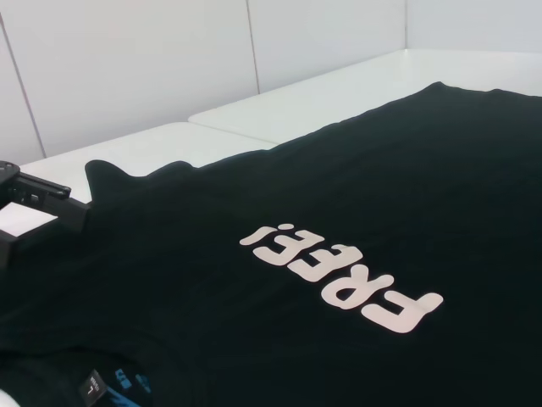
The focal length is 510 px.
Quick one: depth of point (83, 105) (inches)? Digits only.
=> 31.8
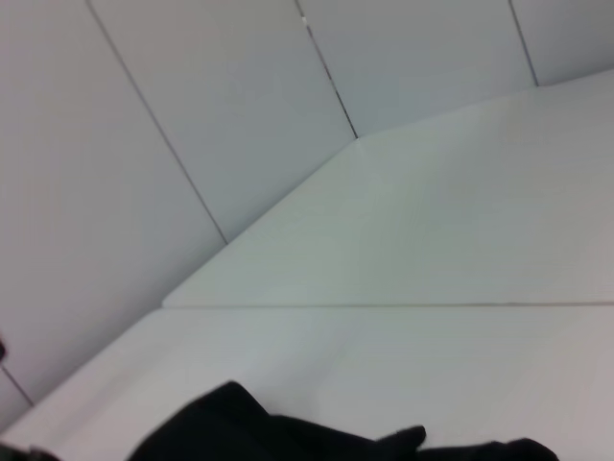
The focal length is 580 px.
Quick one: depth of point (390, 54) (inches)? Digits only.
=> 42.9
